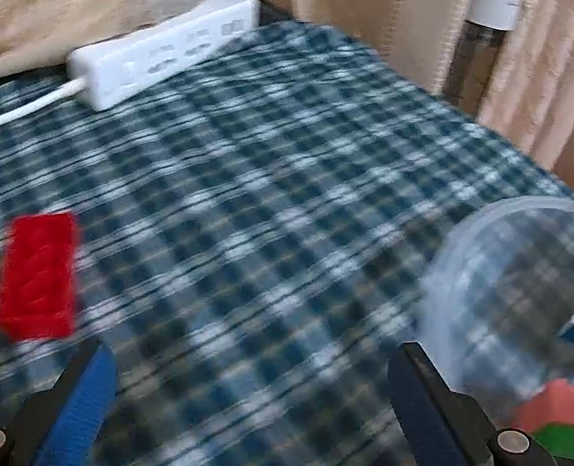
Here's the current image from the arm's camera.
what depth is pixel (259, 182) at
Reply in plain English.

Pixel (259, 182) is at a depth of 10.9 in.

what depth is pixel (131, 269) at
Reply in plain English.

Pixel (131, 269) is at a depth of 8.8 in.

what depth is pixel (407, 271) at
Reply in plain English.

Pixel (407, 271) is at a depth of 9.5 in.

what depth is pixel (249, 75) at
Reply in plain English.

Pixel (249, 75) is at a depth of 14.6 in.

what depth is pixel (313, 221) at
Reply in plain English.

Pixel (313, 221) is at a depth of 10.2 in.

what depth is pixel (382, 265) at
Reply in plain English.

Pixel (382, 265) is at a depth of 9.5 in.

